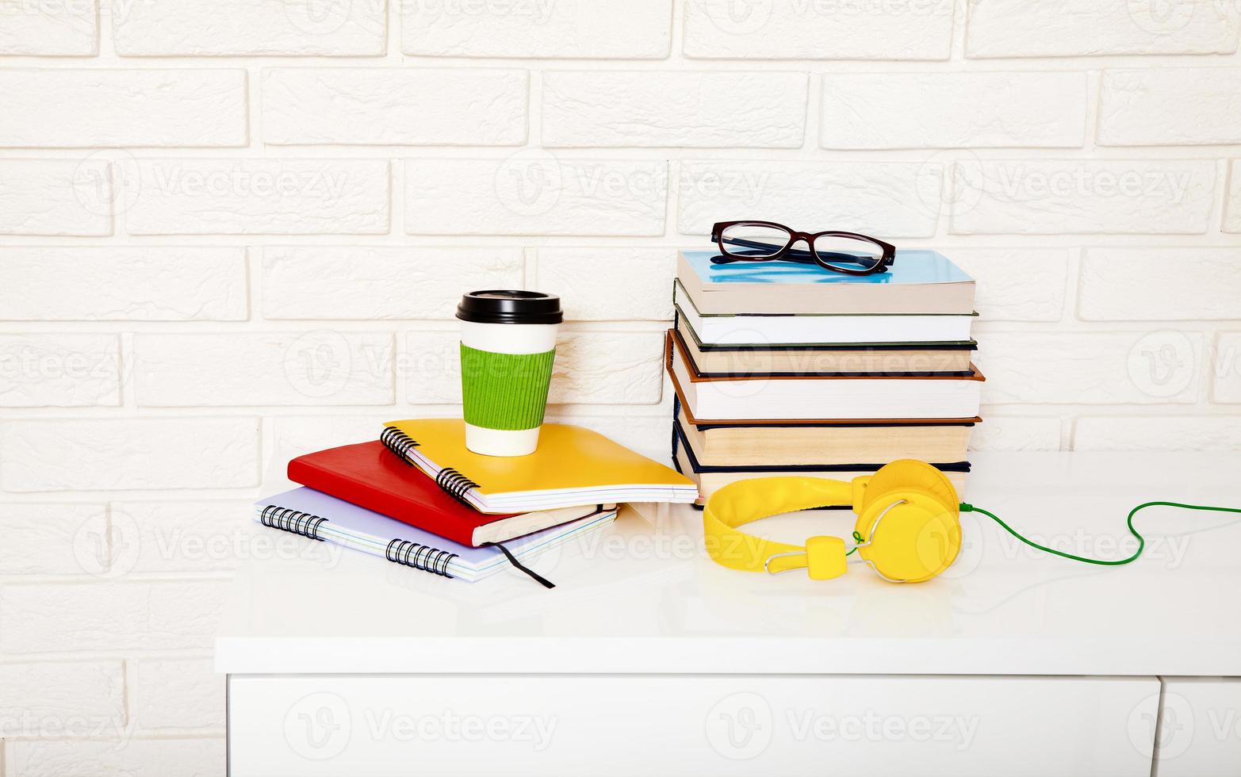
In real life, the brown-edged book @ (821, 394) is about 0.8 ft long.
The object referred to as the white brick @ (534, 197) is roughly 0.7 ft long.
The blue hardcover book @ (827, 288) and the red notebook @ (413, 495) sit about 1.2 ft from each other.
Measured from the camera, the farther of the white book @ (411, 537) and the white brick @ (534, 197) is the white brick.
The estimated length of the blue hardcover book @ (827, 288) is 0.7 ft.
